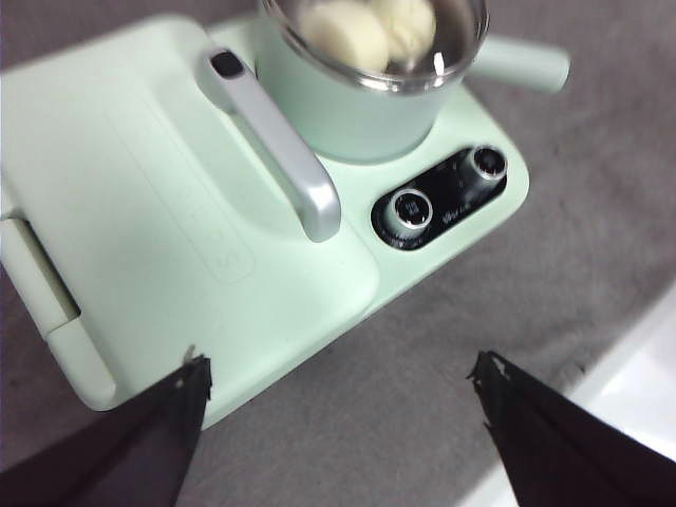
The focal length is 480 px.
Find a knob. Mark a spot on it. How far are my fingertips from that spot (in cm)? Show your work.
Where the fingertips would meet: at (349, 369), depth ≈ 12.3 cm
Knob: at (409, 206), depth ≈ 34.8 cm
Ahead = object depth - fingertip depth = 34.8 - 12.3 = 22.5 cm
Right of the fingertips ≈ 4.5 cm
Down from the fingertips ≈ -6.4 cm
Total distance = sqrt(ahead^2 + right^2 + down^2) = sqrt(22.5^2 + 4.5^2 + (-6.4)^2) = 23.8 cm
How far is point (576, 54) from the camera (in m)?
0.566
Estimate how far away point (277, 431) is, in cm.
34.5
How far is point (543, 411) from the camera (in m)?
0.089
